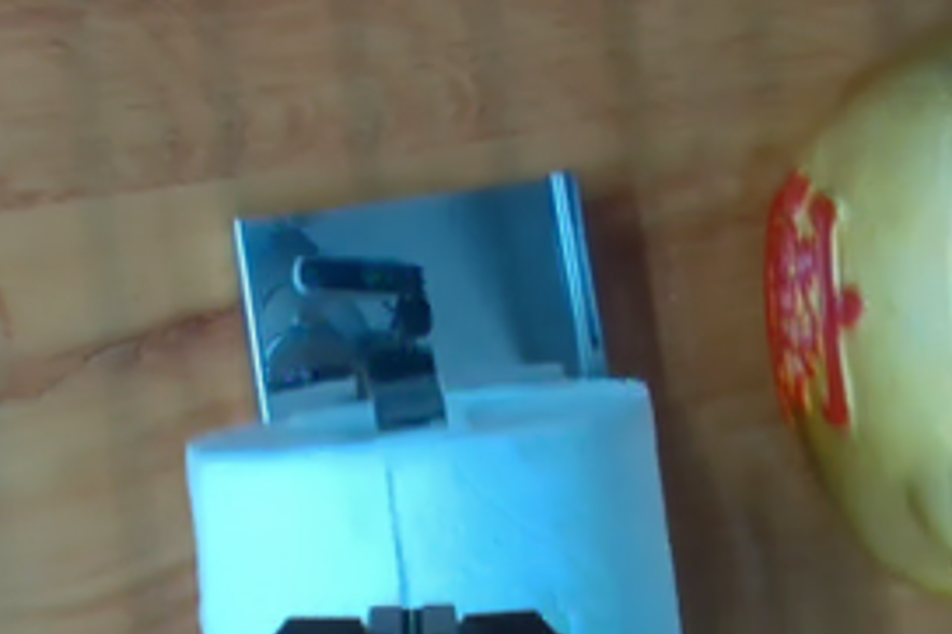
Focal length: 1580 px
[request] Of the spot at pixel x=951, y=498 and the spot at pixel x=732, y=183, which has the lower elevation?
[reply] The spot at pixel x=732, y=183.
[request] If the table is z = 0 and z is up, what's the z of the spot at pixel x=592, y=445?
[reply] Approximately 0.095 m.
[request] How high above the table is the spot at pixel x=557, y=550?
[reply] Approximately 0.105 m.
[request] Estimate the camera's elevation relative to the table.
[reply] Approximately 0.459 m.
